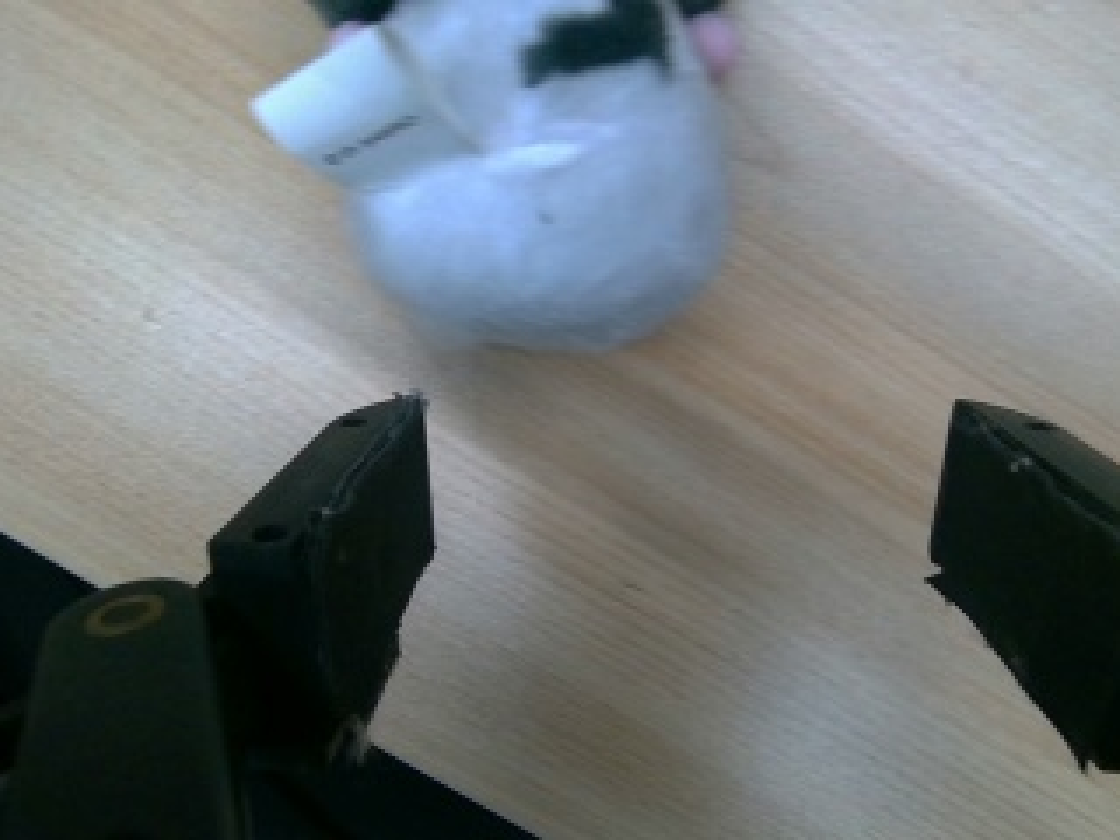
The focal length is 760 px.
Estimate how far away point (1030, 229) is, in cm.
13.5
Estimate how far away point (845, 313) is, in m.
0.138
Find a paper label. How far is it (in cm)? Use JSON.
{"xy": [365, 113], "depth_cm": 7.8}
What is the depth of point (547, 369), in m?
0.141
